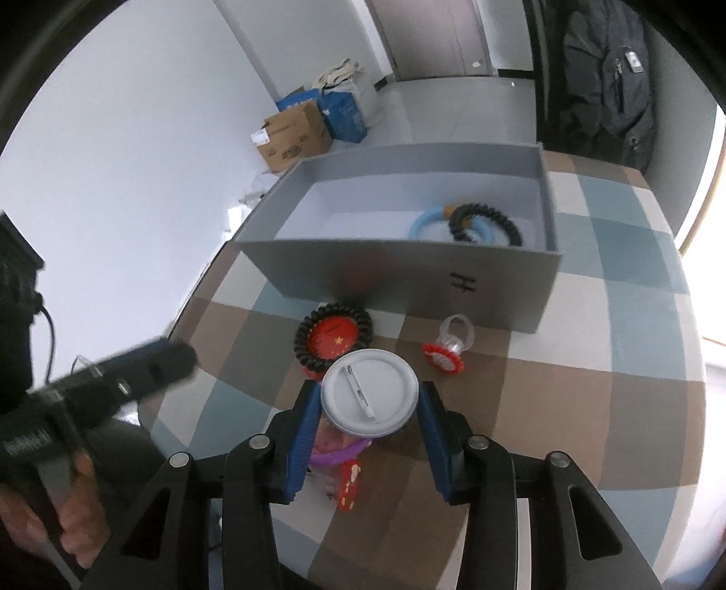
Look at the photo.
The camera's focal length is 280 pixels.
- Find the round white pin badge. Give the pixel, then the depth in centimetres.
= <370, 397>, 11.2 cm
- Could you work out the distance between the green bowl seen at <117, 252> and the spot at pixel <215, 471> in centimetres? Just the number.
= No green bowl in this image
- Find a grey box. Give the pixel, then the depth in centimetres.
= <408, 272>, 12.9 cm
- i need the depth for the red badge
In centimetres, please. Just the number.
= 16.8
